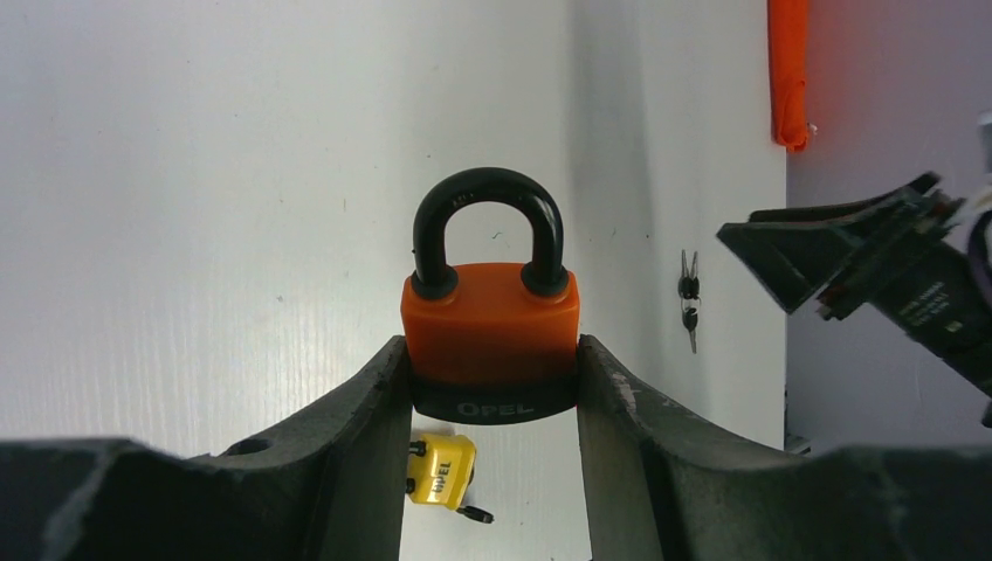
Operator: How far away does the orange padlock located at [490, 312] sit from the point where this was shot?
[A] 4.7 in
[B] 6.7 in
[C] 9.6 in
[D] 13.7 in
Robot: [A] 4.7 in
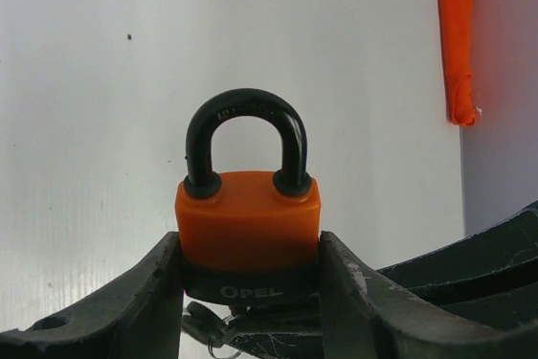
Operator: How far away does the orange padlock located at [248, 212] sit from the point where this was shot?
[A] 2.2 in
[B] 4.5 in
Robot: [B] 4.5 in
